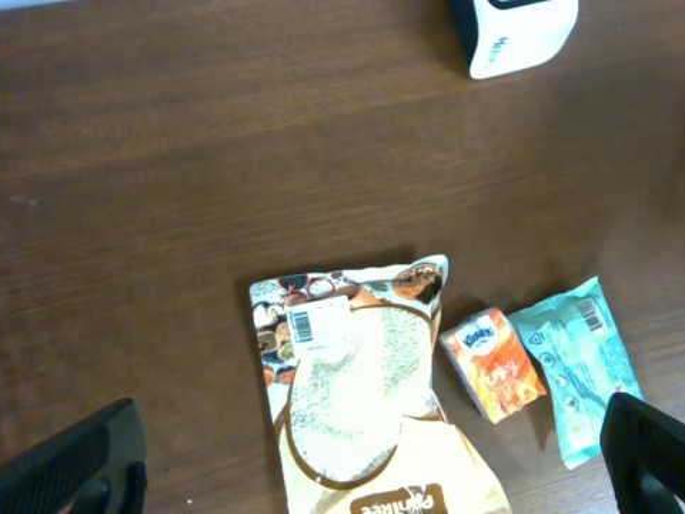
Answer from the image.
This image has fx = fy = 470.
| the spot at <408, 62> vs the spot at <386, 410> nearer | the spot at <386, 410> |
